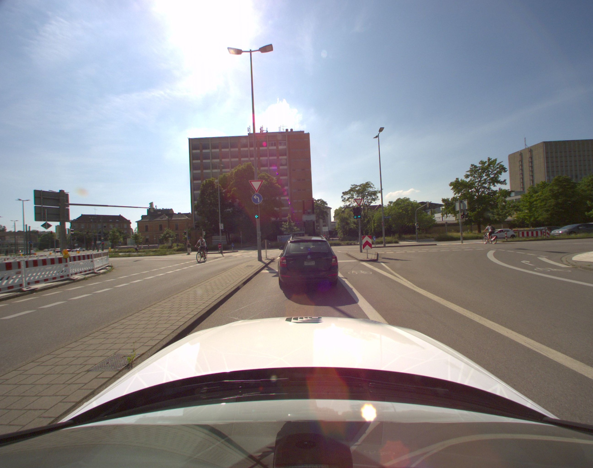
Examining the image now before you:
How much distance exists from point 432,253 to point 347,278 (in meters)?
9.28

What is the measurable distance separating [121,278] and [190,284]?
5315mm

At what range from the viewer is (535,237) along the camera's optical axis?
23.1m

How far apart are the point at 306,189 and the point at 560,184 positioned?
61120 mm

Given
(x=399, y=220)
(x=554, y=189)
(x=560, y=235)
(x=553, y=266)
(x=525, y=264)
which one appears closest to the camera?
(x=553, y=266)

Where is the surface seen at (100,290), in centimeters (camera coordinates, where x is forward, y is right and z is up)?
(743, -669, -190)

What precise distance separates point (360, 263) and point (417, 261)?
300 cm

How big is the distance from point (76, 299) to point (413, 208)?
42.9 metres

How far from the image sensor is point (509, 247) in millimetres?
14357

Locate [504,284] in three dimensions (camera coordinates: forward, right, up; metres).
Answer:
(6.20, 5.70, -1.43)

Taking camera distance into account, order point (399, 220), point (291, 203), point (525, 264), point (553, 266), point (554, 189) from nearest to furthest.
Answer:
point (553, 266)
point (525, 264)
point (399, 220)
point (554, 189)
point (291, 203)

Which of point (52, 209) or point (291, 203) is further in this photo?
point (291, 203)

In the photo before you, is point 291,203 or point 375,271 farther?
point 291,203

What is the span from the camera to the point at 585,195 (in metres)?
43.2

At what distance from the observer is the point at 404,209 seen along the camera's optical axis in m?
41.1

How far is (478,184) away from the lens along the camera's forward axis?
150 ft

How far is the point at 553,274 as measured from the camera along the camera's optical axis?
726 cm

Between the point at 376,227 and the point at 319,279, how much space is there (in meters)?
43.9

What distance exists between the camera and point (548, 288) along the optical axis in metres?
5.66

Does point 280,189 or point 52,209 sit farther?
point 280,189

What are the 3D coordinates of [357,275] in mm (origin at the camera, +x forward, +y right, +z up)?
(7927, 2027, -1519)

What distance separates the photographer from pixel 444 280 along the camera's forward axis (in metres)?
6.83

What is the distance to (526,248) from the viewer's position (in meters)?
13.2
